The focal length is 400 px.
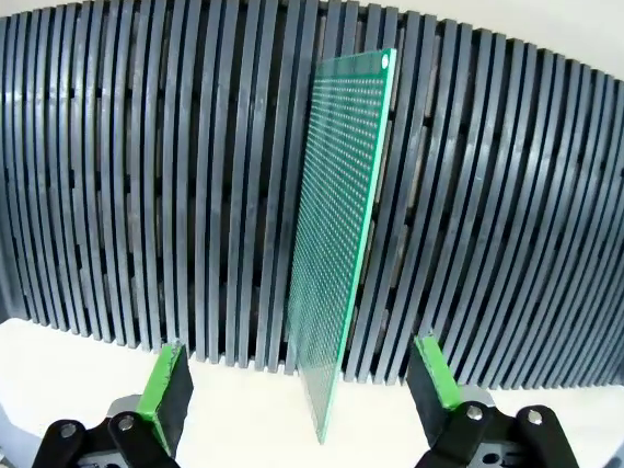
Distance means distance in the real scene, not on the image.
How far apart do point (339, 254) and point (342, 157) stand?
0.029 m

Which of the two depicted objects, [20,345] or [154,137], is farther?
[20,345]

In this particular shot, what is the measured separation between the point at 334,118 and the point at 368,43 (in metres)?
0.045

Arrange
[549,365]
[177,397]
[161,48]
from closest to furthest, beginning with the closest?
[177,397] → [161,48] → [549,365]

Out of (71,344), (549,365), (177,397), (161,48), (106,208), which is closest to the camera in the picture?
(177,397)

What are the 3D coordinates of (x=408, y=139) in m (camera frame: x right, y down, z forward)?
(0.040, -0.039, 0.156)

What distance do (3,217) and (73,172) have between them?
5.8cm

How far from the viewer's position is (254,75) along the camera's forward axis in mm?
152

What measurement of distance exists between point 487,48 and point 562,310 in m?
0.137

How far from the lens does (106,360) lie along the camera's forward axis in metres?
0.223

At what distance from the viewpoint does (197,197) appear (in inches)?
6.60

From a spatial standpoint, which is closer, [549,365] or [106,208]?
[106,208]

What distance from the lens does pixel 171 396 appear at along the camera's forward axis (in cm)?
11.2

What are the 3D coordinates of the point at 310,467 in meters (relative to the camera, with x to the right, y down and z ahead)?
(0.000, 0.165, 0.249)

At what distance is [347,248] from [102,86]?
0.441 feet

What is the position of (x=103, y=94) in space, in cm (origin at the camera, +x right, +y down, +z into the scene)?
(-9.2, -6.2, 15.2)

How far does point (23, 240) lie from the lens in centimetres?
17.8

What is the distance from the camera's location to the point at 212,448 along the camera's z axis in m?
0.246

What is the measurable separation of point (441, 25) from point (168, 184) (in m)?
0.137

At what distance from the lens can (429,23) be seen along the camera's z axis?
0.459 feet

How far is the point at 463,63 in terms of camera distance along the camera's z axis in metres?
0.144

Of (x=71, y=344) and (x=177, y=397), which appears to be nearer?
(x=177, y=397)

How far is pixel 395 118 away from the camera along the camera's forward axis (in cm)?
15.4
